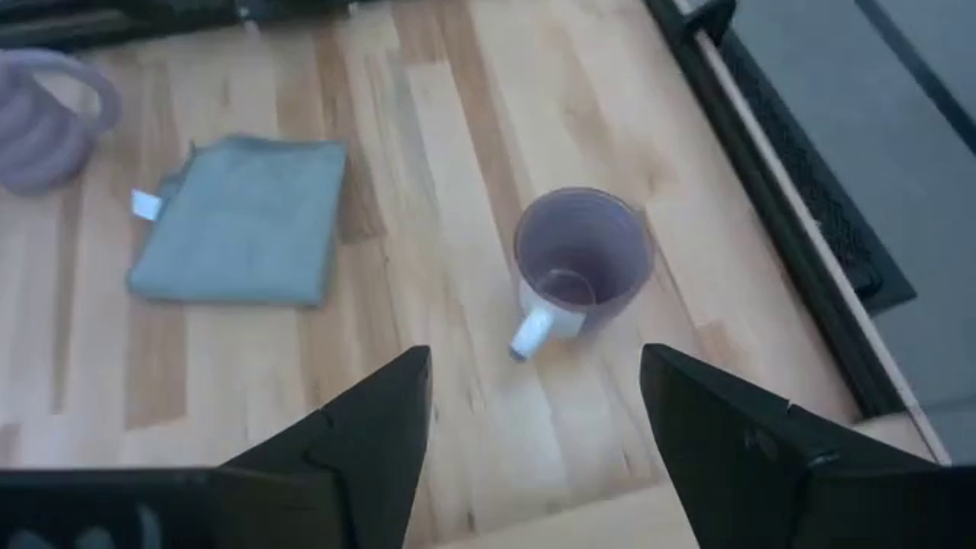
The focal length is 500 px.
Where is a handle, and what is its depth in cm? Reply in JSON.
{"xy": [537, 325], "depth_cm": 30.4}
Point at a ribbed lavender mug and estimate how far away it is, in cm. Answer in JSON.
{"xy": [584, 256], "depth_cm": 37.7}
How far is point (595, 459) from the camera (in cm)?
35.4
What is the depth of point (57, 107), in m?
0.421
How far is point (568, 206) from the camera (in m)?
0.332
